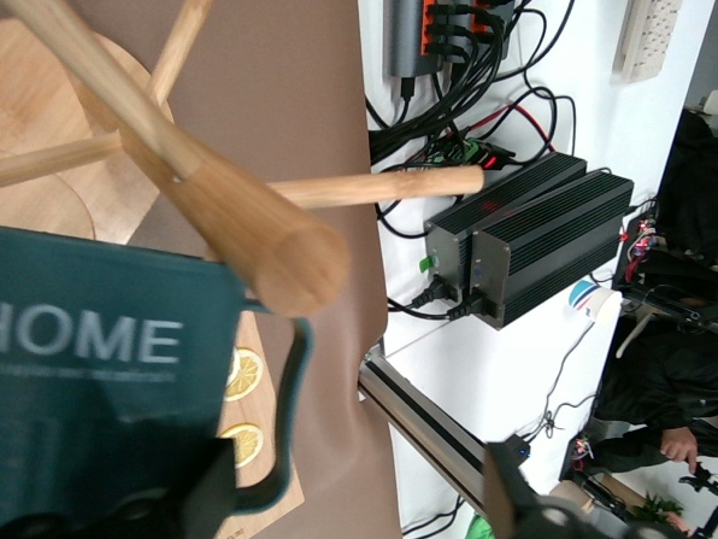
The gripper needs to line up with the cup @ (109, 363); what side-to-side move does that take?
0.058 metres left

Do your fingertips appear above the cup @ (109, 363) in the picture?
no

